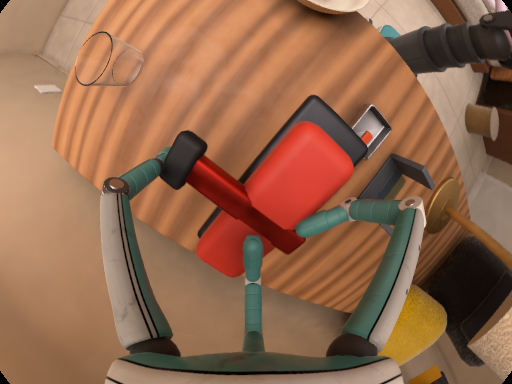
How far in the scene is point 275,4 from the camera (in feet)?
0.57

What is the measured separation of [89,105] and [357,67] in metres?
0.45

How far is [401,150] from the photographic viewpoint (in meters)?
0.26

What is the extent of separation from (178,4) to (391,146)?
41.6 cm

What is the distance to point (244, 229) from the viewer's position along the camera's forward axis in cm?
14.4

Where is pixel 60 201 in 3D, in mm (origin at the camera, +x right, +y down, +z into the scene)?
(-440, 21, 259)

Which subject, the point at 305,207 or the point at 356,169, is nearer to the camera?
the point at 305,207

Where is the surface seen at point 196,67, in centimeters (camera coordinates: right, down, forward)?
(-8.2, -17.2, 21.2)

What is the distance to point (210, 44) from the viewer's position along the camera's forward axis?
0.20 meters

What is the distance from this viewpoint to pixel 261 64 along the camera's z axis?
8.41 inches

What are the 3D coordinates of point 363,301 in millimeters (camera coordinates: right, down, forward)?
(33, 34, 45)

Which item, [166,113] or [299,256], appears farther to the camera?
[299,256]

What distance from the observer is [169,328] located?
40 mm

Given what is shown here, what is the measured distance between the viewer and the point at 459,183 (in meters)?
0.29

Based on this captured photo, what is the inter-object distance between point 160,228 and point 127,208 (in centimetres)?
27.6

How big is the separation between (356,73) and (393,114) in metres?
0.10

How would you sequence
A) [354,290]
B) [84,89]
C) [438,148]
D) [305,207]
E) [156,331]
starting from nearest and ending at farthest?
[156,331] < [305,207] < [84,89] < [438,148] < [354,290]

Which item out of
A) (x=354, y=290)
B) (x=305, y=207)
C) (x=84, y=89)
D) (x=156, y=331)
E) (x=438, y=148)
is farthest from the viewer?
(x=354, y=290)

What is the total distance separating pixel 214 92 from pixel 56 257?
393 mm

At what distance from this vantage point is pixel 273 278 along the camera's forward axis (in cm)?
36.3

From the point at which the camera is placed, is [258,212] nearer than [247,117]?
Yes

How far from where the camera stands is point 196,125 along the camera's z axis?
0.24 m

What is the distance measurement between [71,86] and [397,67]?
59.2 centimetres
